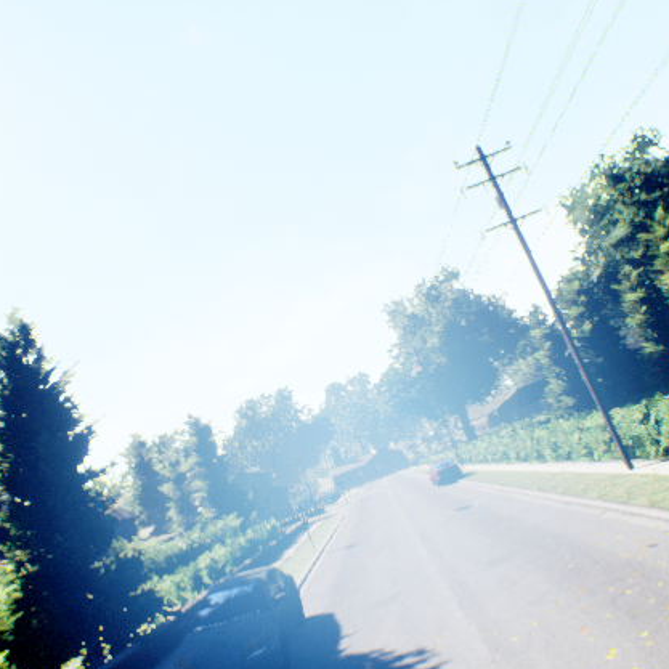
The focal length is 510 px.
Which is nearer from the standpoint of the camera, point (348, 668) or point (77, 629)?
point (348, 668)

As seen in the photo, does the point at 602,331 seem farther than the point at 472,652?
Yes

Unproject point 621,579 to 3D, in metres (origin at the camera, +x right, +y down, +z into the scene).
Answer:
(4.40, 3.80, 7.65)

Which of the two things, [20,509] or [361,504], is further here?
[361,504]

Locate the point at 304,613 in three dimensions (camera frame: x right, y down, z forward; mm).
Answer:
(-756, 6912, 12039)

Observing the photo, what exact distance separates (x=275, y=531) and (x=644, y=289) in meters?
42.6

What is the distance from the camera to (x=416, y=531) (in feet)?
63.9

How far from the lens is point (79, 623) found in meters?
12.1

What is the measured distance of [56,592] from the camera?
13236 mm

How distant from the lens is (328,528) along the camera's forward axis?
33949 mm

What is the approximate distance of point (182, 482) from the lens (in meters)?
74.5

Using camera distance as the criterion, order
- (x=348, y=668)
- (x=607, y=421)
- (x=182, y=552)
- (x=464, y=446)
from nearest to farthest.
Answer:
(x=348, y=668), (x=607, y=421), (x=182, y=552), (x=464, y=446)

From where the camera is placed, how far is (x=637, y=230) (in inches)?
2405

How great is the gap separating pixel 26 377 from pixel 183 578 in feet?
32.6

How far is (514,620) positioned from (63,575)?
36.7 ft

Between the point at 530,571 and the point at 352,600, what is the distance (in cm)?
479

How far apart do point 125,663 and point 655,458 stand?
52.2ft

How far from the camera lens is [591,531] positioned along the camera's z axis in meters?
10.9

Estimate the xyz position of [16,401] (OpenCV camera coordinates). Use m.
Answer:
(-9.03, 1.98, 14.26)

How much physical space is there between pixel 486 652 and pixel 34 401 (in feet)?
43.2

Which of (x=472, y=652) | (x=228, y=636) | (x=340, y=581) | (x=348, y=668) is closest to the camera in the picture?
(x=472, y=652)

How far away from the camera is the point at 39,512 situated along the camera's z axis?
44.6 ft

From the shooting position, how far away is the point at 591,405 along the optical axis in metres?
47.3
